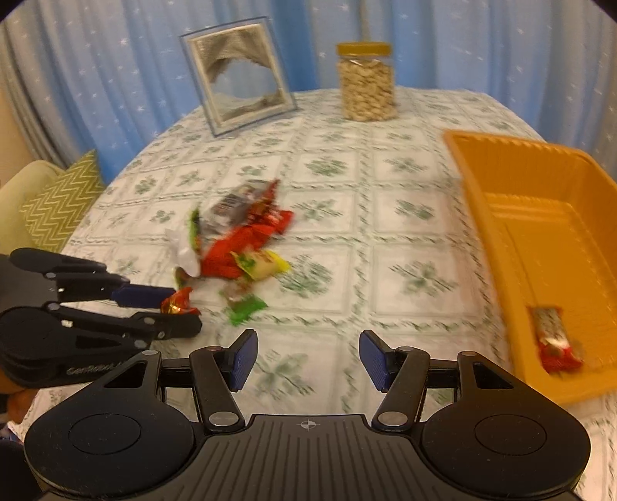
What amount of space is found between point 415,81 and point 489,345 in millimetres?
756

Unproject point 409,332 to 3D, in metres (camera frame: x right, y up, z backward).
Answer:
(0.070, -0.045, -0.186)

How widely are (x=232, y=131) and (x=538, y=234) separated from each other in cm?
49.6

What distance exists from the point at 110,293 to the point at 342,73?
0.46 m

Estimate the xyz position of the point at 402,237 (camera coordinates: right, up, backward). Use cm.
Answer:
(8.5, 2.7, -24.8)

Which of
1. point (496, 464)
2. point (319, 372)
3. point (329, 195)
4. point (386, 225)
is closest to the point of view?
point (496, 464)

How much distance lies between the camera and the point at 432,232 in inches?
9.70

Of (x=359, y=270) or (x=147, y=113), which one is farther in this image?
(x=147, y=113)

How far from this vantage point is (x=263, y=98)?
473 millimetres

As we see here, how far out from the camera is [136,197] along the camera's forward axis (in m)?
0.39

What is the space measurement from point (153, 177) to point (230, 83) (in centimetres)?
21.7

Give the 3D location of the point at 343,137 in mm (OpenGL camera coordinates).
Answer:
(53, 191, -395)

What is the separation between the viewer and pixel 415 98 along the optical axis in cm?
51.5

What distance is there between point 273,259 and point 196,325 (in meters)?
0.09

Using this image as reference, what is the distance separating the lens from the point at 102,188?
79.5 centimetres

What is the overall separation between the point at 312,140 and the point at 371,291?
0.28 metres

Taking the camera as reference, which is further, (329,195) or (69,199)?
(69,199)

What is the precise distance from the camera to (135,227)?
33.5 cm

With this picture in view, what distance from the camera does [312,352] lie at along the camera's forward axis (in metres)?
0.19

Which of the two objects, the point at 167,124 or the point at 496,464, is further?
the point at 167,124

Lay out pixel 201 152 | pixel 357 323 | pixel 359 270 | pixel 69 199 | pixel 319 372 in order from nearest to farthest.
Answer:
pixel 319 372 → pixel 357 323 → pixel 359 270 → pixel 201 152 → pixel 69 199

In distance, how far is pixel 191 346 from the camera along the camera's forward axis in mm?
206

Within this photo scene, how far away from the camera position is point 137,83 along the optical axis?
2.229ft
